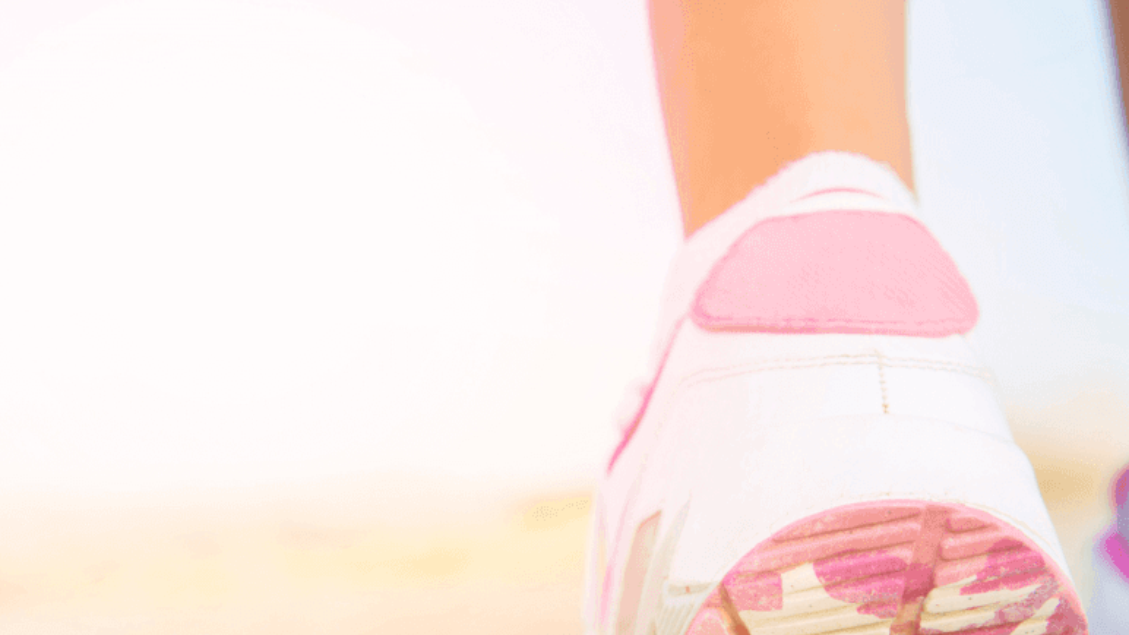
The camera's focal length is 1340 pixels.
Prompt: What depth does the camera see the pink heel panel at [835, 278] at?
(A) 17.7 cm
(B) 11.1 cm
(C) 28.2 cm
Response: C

